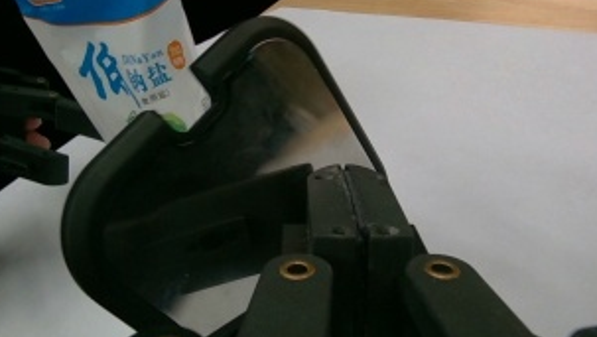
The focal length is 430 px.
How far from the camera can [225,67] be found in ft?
0.384

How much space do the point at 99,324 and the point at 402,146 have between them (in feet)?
0.760

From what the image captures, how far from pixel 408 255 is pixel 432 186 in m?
0.183

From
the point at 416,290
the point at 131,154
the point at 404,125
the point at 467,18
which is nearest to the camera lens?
the point at 416,290

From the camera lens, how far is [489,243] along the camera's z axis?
8.33 inches

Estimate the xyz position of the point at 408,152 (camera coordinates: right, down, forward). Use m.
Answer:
(0.073, -0.010, 0.280)

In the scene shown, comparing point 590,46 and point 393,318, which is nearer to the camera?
point 393,318

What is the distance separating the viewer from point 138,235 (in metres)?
0.111

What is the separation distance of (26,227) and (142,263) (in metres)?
0.364

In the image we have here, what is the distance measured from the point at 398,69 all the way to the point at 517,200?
0.164m

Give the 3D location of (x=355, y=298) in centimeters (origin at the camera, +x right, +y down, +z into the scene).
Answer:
(1.1, 2.5, 8.1)

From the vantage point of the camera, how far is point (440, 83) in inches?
12.50

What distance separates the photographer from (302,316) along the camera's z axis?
60mm

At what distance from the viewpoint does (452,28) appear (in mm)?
365

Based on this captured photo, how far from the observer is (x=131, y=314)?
0.375ft

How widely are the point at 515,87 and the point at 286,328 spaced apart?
0.920ft

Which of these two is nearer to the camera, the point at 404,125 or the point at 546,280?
the point at 546,280

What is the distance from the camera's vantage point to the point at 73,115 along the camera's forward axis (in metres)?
0.335

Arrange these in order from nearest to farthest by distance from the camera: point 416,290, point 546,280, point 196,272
point 416,290, point 196,272, point 546,280

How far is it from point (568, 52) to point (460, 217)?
0.512 feet

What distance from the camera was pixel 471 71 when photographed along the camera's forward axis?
12.33 inches

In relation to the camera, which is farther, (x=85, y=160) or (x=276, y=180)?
(x=85, y=160)

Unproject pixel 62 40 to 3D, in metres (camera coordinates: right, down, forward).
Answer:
(-0.138, -0.075, 0.254)
